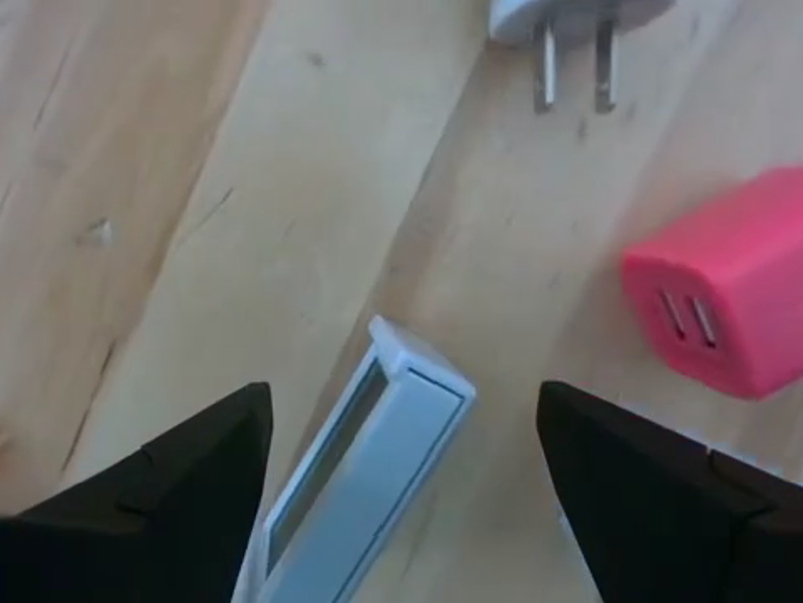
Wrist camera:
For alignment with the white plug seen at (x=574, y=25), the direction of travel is right.
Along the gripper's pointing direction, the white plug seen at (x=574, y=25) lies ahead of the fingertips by 2.0 cm.
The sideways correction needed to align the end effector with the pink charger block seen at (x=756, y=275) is 5.9 cm to the right.
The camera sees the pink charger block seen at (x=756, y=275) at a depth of 9.4 cm.
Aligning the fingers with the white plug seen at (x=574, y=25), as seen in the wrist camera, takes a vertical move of 7.1 cm up.
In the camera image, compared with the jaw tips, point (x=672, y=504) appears lower.
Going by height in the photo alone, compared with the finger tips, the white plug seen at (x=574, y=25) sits higher.
